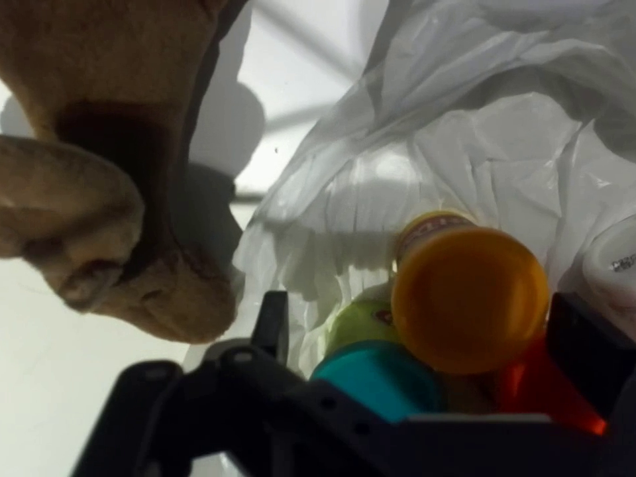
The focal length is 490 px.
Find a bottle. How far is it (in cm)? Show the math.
Location: (469, 293)
Edges: (394, 287), (549, 301)
Size in the image = sqrt((549 - 394)^2 + (301 - 287)^2) = 156 px
Actual size: about 4.8 cm
Distance = focal length * actual size / size in the image = 490 * 4.8 / 156 = 15.1 cm
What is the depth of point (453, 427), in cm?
9.4
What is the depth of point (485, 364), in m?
0.156
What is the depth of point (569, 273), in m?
0.205
